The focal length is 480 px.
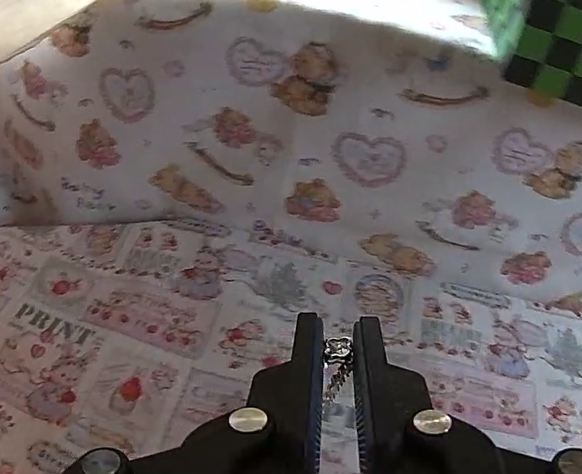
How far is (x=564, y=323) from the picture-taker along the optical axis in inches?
10.04

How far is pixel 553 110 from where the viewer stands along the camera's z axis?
18.4 centimetres

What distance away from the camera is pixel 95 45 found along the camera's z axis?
0.719 ft

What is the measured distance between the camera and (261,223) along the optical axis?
10.92 inches

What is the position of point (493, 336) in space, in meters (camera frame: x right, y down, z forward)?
(0.113, 0.058, 0.245)

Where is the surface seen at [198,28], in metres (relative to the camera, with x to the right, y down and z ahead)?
(-0.045, -0.096, 0.203)

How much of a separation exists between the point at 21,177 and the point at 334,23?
25.1cm

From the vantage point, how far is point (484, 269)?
260 mm

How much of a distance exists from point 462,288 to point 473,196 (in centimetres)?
6.8

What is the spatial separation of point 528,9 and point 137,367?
23.0 cm

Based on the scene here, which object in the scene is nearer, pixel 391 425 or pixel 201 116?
pixel 391 425

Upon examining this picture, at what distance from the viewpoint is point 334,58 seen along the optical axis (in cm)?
19.9

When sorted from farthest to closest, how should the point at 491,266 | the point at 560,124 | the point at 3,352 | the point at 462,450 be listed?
the point at 491,266
the point at 3,352
the point at 560,124
the point at 462,450

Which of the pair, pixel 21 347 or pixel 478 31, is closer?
pixel 478 31

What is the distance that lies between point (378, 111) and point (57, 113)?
18.8cm

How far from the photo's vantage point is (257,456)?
7.0 cm

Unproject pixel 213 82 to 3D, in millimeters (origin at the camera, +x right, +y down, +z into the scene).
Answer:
(-39, -75, 221)

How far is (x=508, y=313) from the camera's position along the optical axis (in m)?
0.26

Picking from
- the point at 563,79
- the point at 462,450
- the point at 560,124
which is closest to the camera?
the point at 462,450

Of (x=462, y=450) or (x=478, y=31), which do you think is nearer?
(x=462, y=450)

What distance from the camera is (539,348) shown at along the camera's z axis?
24.2 cm

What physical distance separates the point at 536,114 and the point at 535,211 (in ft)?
0.19

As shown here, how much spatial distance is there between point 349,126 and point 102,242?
6.70 inches
